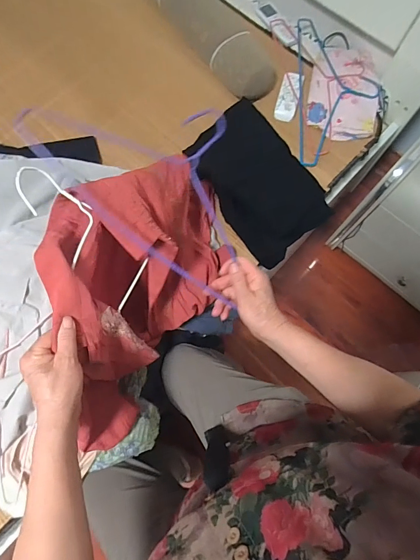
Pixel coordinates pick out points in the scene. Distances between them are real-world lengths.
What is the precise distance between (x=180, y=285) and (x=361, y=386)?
34.8cm

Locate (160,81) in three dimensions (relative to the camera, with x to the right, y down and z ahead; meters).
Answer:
(-0.131, -0.520, 0.884)

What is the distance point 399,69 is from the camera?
2.667ft

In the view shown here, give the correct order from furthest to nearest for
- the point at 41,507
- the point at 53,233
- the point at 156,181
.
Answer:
the point at 156,181 > the point at 53,233 > the point at 41,507

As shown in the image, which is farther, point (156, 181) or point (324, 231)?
point (324, 231)

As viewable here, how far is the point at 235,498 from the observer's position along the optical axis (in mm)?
319

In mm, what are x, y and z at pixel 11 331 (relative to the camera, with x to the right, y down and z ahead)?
(-350, 91, 596)

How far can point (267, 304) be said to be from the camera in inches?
18.51

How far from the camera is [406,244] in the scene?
87.7 centimetres

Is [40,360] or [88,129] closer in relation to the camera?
[40,360]

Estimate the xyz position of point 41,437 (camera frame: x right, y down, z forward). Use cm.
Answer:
(-18.4, 17.2, 36.8)

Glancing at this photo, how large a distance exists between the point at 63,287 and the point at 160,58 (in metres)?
0.780

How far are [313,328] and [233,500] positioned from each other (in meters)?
0.886

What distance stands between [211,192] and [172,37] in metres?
0.491

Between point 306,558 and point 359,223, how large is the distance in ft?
2.862

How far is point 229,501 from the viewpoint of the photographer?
12.66 inches

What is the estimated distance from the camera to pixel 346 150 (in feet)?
2.661

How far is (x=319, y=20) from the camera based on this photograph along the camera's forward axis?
0.887 m

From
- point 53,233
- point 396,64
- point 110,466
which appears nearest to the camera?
point 53,233

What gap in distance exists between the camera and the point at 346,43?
2.838 ft

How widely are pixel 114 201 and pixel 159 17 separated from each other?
2.532 feet

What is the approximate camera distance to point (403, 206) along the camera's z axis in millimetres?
799

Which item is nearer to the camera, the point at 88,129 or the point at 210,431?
the point at 210,431
